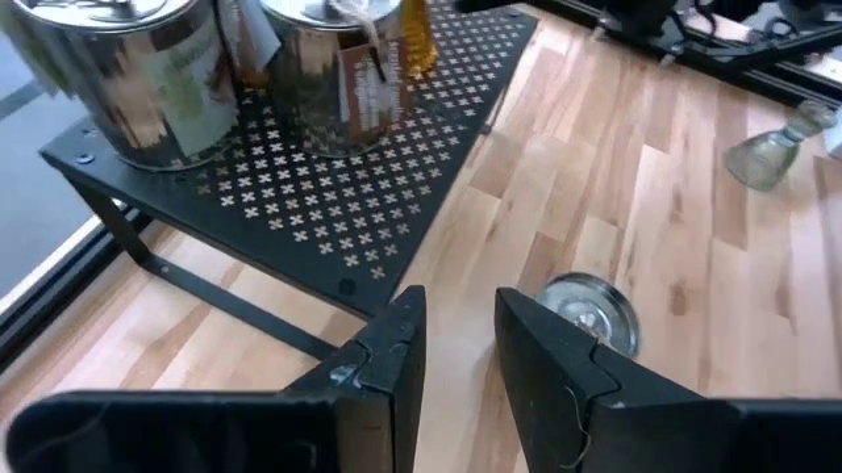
**Please find the distance between the stand at (369, 197) and the gripper's fingertips.
1. 16.3 cm
2. 23.7 cm**
1.

